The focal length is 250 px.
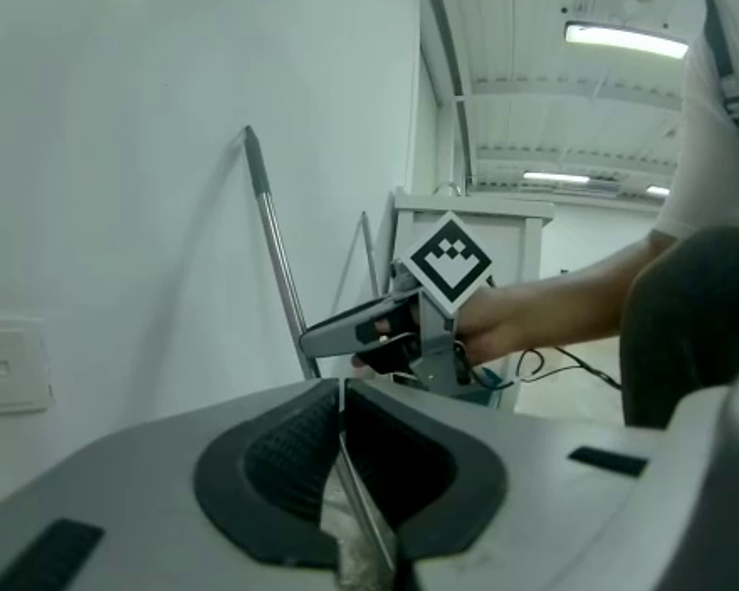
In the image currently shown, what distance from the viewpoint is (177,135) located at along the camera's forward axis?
0.667 feet

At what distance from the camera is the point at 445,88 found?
218.6cm

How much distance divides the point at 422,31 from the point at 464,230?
2.482 meters

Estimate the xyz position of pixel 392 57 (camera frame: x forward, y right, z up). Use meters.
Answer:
(0.707, 0.114, 0.887)

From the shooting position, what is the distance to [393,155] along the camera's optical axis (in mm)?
827

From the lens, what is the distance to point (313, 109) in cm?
40.6

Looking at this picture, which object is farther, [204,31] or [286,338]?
[286,338]

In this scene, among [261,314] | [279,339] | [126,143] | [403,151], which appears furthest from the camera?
[403,151]

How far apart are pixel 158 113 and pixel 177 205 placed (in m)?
0.110

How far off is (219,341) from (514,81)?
3671mm

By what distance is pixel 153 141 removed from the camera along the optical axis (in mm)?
182

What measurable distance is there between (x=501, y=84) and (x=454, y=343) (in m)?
3.499

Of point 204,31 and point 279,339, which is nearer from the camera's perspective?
point 204,31

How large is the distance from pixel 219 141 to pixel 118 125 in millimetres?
131

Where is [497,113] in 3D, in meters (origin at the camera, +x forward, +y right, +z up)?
(2.820, 1.887, 2.445)

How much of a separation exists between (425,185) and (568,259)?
14.649 ft

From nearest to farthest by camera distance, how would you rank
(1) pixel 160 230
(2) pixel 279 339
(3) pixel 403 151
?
(1) pixel 160 230 < (2) pixel 279 339 < (3) pixel 403 151

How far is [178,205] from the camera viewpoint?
23.3 centimetres

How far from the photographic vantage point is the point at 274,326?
435 millimetres

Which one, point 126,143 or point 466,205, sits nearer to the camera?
point 126,143

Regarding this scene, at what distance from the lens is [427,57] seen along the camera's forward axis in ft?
5.743

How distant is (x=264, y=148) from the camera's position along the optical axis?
32.7cm

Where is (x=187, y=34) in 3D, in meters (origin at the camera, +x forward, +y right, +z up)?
(0.156, -0.216, 0.308)
